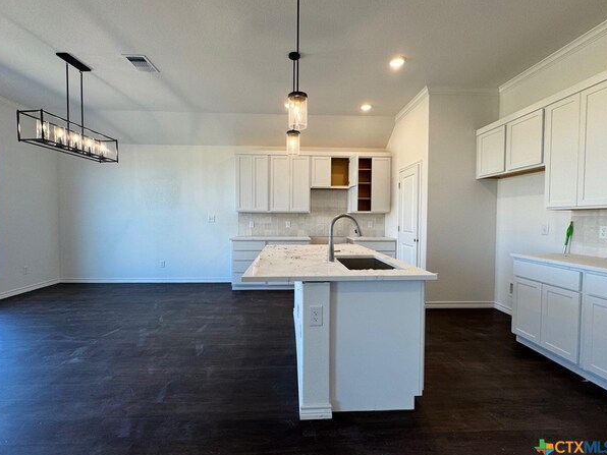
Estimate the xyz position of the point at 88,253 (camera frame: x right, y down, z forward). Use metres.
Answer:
(-3.99, 0.49, 5.12)

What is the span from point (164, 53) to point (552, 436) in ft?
13.9

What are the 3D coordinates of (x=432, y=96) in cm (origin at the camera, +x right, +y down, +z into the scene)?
(167, -170, 359)

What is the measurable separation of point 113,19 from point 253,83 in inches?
59.7

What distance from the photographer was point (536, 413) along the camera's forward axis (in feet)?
5.83

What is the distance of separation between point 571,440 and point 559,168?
2105 mm

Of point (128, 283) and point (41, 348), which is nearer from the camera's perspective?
point (41, 348)

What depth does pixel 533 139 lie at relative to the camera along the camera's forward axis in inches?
108

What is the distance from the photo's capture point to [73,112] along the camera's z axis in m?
4.39

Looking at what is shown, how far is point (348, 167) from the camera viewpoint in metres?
5.19

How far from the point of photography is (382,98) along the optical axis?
3.91 m

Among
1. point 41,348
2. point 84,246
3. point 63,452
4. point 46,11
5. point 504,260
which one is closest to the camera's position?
point 63,452

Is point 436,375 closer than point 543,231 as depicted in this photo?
Yes

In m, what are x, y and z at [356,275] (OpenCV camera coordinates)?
(0.32, 0.29, 1.68)

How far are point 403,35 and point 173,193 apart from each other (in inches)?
176

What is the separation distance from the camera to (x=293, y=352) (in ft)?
8.42

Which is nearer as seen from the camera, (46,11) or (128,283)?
(46,11)

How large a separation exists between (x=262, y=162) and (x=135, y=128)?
7.33ft

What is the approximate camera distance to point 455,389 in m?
2.02

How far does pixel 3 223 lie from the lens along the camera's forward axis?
3996mm

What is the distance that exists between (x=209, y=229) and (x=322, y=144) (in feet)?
8.87

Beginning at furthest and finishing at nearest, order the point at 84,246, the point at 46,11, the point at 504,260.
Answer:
the point at 84,246
the point at 504,260
the point at 46,11

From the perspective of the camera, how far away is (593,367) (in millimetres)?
2018
